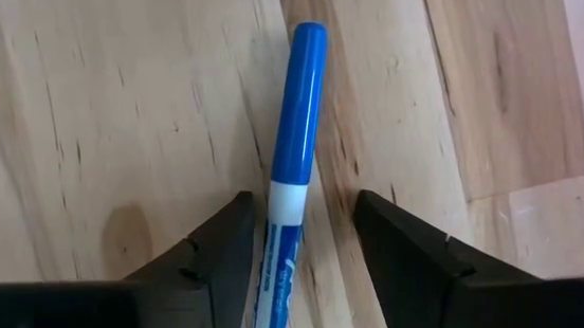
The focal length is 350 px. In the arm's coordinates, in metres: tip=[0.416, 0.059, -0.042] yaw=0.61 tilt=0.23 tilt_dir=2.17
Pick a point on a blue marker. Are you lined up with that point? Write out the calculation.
Blue marker: at (293, 116)
Where the gripper would land: (311, 204)
Error right in the picture ~ -0.006 m
Error up in the picture ~ 0.028 m
Picture right, in the arm's axes = (cos(yaw), sin(yaw)) = (cos(0.61), sin(0.61)) = (0.820, 0.573)
Picture up, in the arm's axes = (-sin(yaw), cos(yaw)) = (-0.573, 0.820)
Move = error right * picture right + error up * picture up = -0.006 * (0.820, 0.573) + 0.028 * (-0.573, 0.820) = (-0.021, 0.020) m
Target = tip + move = (0.416, 0.059) + (-0.021, 0.020) = (0.395, 0.079) m
Distance to move = sqrt((-0.021)**2 + 0.020**2) = 0.029 m
Lined up (within 0.02 m)? 0.029 >= 0.02, so no
